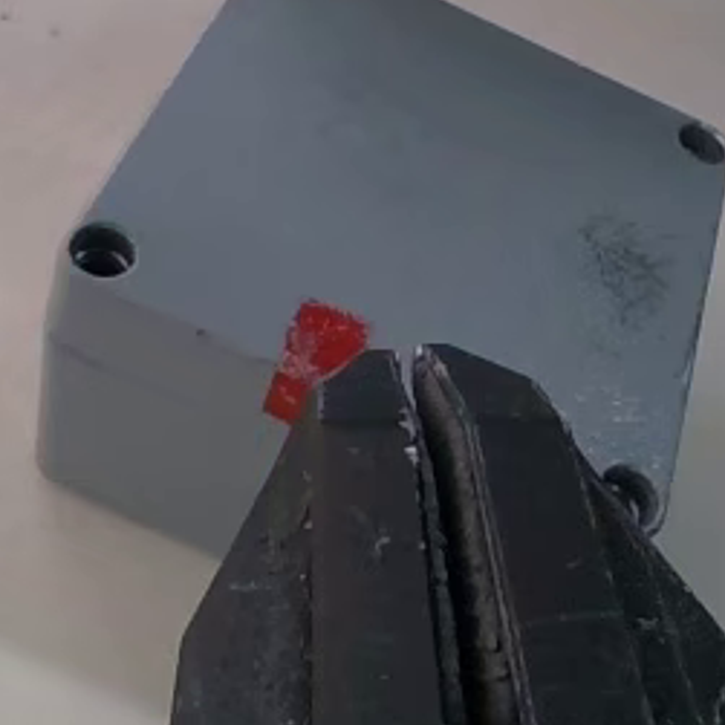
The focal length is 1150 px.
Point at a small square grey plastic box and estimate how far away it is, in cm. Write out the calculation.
Location: (368, 168)
Edges: (86, 217), (693, 332)
Apparent size = √((693 − 86)² + (332 − 217)²) = 618 px
Physical size ≈ 7.8 cm
Depth = focal length × physical size ÷ apparent size = 1150 × 7.8 ÷ 618 = 14.5 cm
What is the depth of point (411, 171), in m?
0.149
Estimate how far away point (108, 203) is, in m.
0.133
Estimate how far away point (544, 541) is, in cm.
6.7
